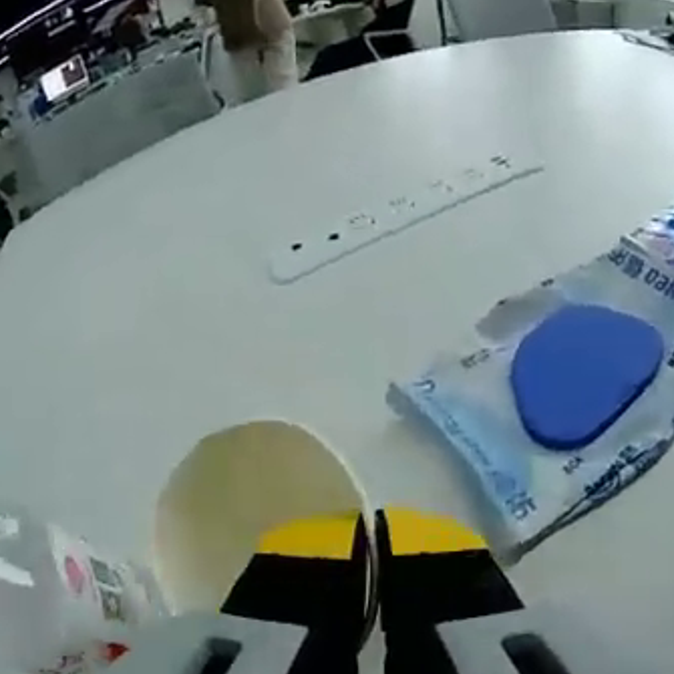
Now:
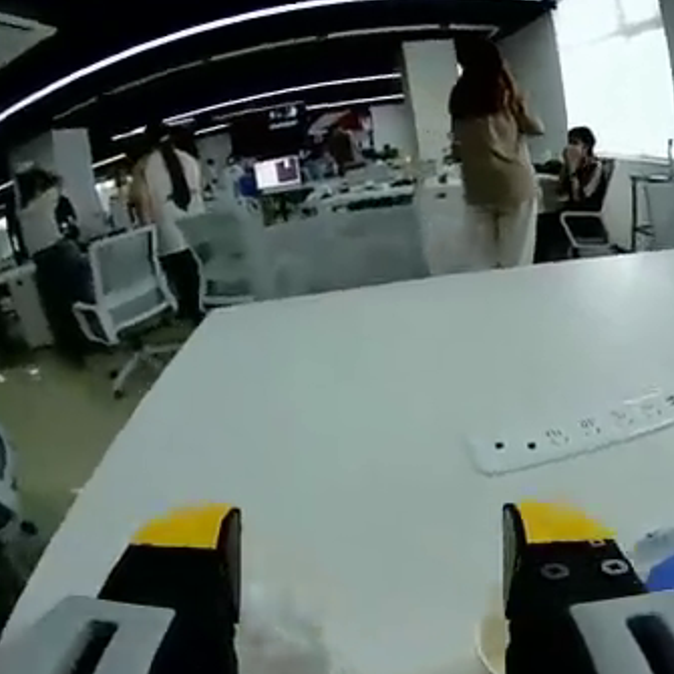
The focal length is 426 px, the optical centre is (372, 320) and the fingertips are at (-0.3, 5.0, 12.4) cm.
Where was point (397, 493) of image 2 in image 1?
[192, 335]
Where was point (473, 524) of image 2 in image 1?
[278, 335]
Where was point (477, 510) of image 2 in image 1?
[279, 320]
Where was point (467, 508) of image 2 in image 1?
[269, 321]
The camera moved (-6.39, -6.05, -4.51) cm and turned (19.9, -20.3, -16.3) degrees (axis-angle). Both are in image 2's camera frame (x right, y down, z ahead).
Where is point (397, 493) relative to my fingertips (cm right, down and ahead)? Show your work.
Same point in image 1: (192, 335)
Lens distortion: too large to triangulate
Depth by eye: about 36.6 cm
Right of the camera: about 2.3 cm
Down from the camera: about 15.8 cm
Offset = (right, down, depth) - fingertips = (2.3, 15.8, 36.6) - (-0.3, 5.0, 12.4) = (2.6, 10.8, 24.2) cm
Would the fingertips close on that exact spot? no
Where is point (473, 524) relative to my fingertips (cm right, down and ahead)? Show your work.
Same point in image 1: (278, 335)
Lens distortion: too large to triangulate
Depth by eye: about 31.9 cm
Right of the camera: about 8.5 cm
Down from the camera: about 17.0 cm
Offset = (right, down, depth) - fingertips = (8.5, 17.0, 31.9) - (-0.3, 5.0, 12.4) = (8.8, 12.0, 19.5) cm
Would the fingertips close on that exact spot? no
